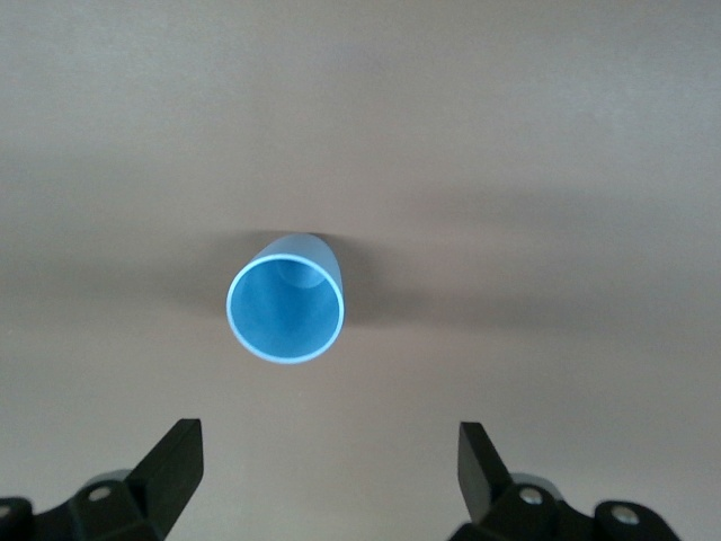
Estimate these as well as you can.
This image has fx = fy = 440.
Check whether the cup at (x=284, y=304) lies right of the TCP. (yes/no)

no

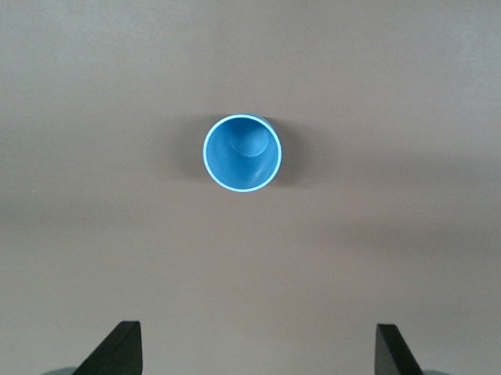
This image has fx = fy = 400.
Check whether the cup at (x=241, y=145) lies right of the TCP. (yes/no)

no

